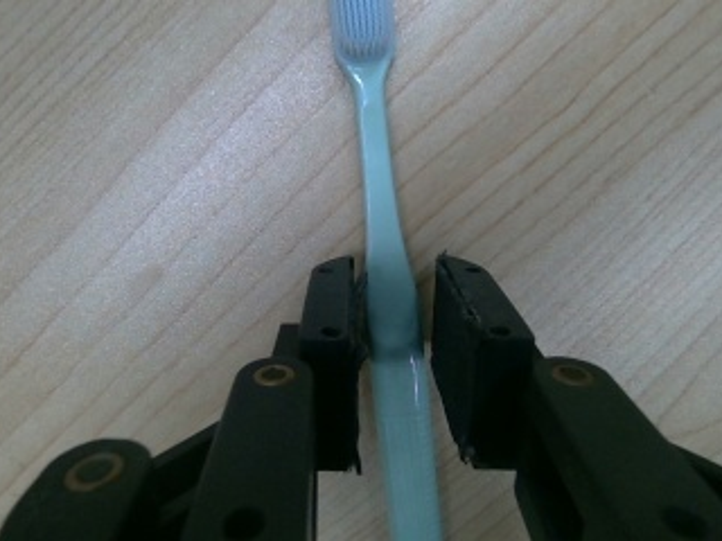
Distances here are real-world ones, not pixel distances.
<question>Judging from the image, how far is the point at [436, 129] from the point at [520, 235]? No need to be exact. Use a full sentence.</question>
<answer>The distance of the point at [436, 129] from the point at [520, 235] is about 3 cm.</answer>
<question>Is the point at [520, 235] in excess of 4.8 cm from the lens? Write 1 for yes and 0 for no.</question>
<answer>1</answer>
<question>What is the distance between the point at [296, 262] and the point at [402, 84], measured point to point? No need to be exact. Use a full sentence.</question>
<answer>The segment joining the point at [296, 262] and the point at [402, 84] has a length of 5 cm.</answer>
